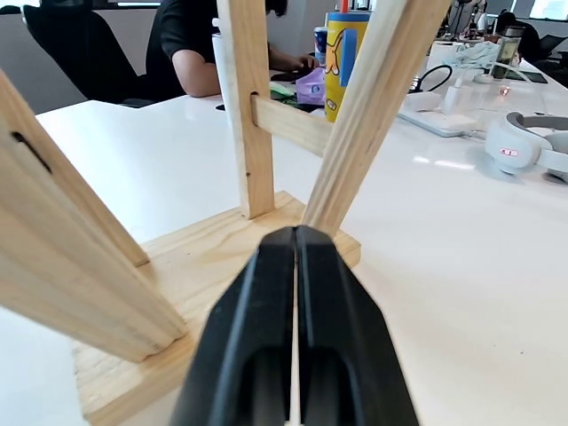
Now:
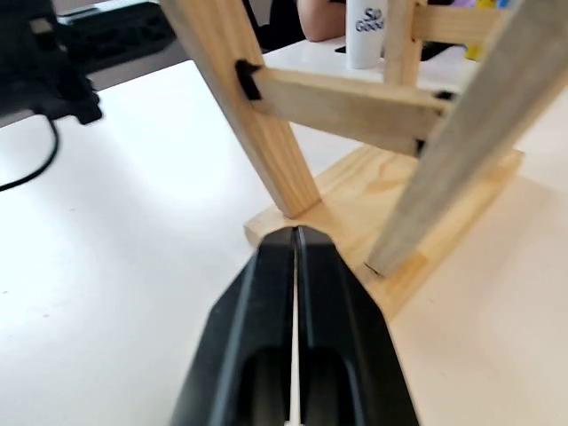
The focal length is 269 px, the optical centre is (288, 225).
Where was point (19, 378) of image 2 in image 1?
out of view
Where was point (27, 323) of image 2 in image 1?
out of view
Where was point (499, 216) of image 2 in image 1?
[357, 260]
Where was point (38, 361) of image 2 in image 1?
out of view
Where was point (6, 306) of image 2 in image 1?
out of view
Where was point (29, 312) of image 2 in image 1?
out of view
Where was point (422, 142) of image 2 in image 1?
moved
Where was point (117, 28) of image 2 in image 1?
out of view
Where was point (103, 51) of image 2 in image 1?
out of view
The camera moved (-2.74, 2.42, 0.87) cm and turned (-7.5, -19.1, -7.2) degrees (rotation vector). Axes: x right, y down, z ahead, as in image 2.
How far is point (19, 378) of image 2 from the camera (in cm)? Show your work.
Match in image 1: out of view, so can't triangulate
Depth: about 17.7 cm
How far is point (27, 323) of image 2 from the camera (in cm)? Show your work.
Match in image 1: out of view, so can't triangulate
Depth: about 20.5 cm
